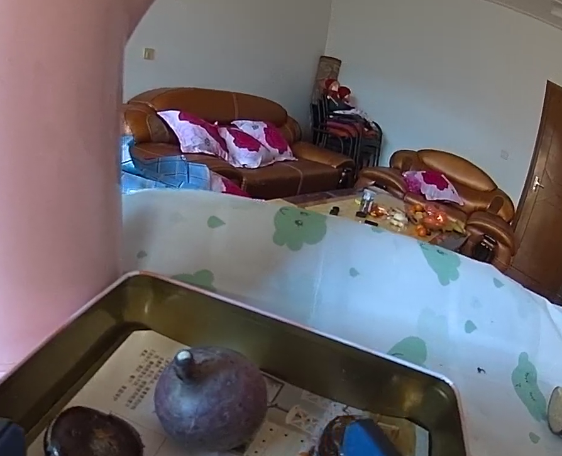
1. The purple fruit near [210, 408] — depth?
roughly 13.9 centimeters
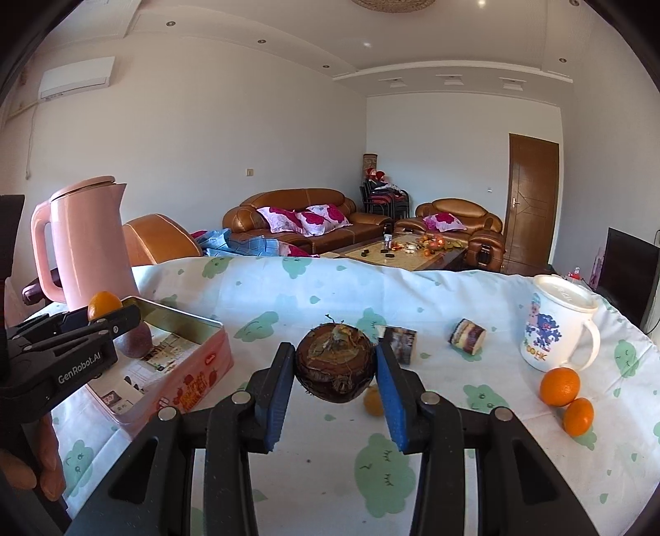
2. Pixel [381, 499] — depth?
roughly 12.0 centimeters
